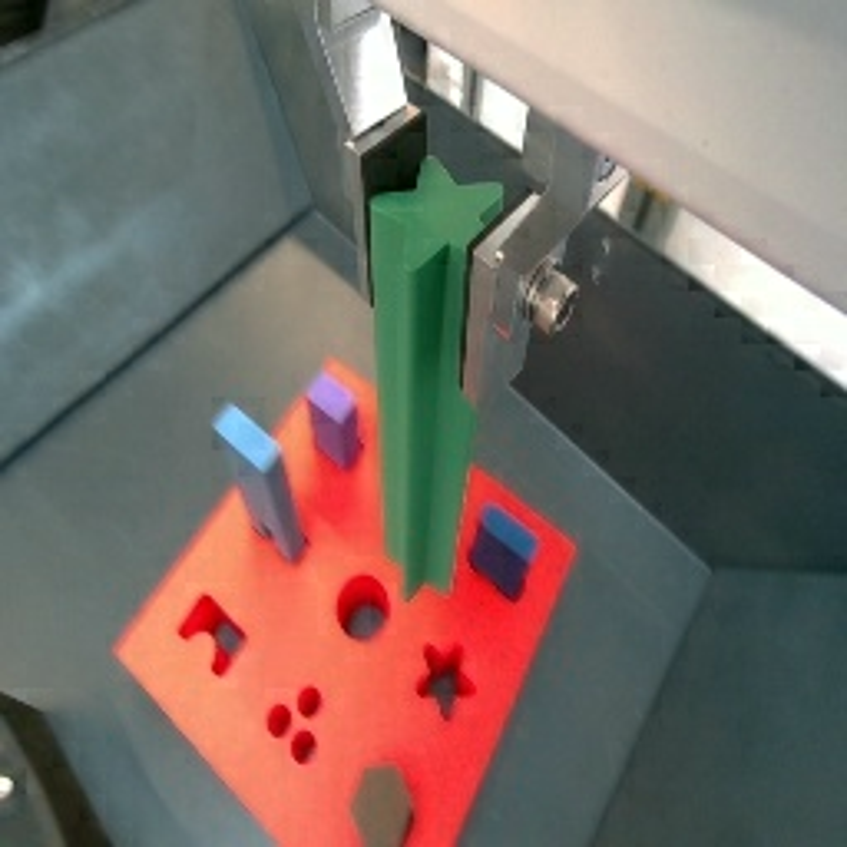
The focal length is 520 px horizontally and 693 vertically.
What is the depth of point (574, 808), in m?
0.352
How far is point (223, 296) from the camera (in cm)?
53.6
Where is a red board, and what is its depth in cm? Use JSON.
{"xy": [292, 719], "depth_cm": 32.5}
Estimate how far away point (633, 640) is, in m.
0.402
